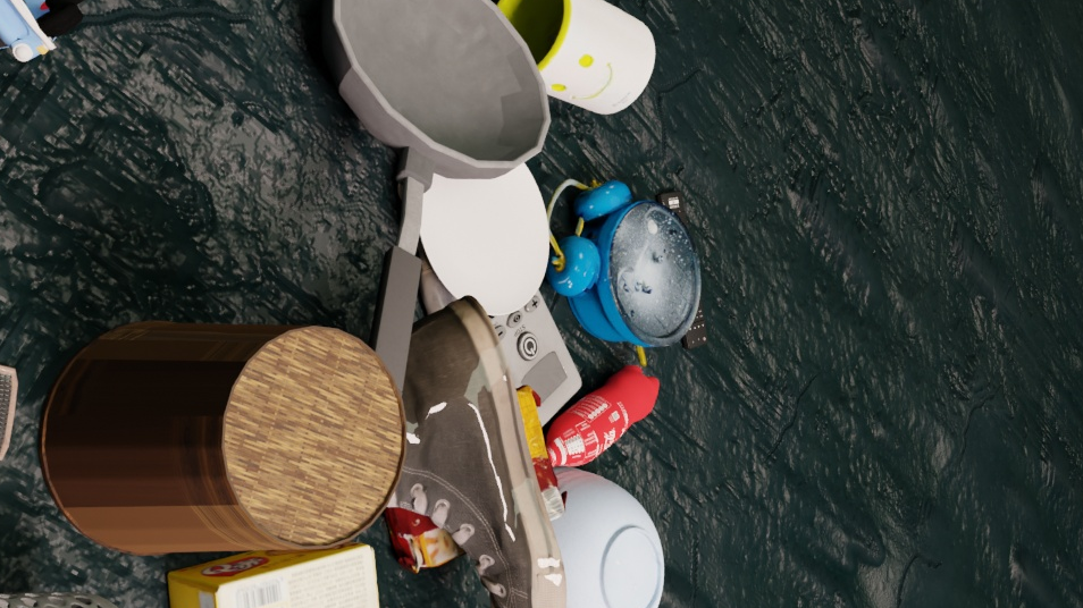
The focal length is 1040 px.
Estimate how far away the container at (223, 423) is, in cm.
53.1
